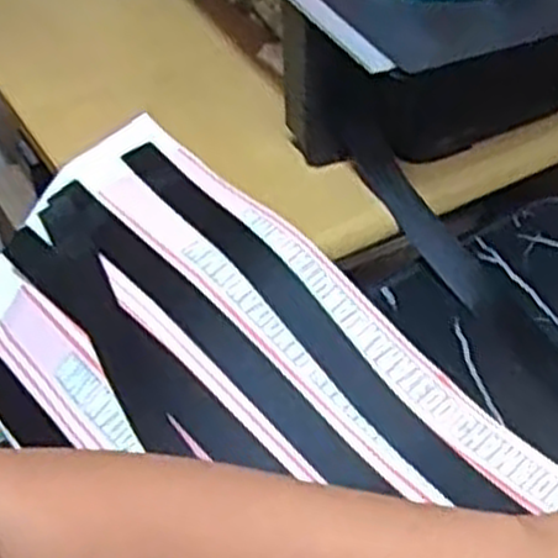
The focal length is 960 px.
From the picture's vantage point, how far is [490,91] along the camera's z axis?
2.081 ft

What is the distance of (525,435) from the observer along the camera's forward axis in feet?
1.738

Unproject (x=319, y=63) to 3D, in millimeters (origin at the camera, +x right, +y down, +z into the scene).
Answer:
(25, -132, 591)

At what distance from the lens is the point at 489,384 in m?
0.564

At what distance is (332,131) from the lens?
0.633m

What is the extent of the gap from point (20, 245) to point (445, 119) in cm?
28.7

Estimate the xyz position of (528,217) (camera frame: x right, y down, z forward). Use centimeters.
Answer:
(17.4, -4.2, 65.7)

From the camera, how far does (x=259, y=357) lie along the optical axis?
1.823 ft

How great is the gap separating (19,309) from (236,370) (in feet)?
0.537

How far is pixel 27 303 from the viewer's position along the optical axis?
63.3 cm

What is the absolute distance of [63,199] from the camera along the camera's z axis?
0.634m

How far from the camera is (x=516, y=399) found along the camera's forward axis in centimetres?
55.3

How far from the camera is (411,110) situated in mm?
627

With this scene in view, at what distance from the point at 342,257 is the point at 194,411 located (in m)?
0.137

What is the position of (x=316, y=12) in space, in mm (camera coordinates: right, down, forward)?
(22, -149, 543)

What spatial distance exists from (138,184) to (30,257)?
0.083 m

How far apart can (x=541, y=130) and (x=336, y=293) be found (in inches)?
8.41
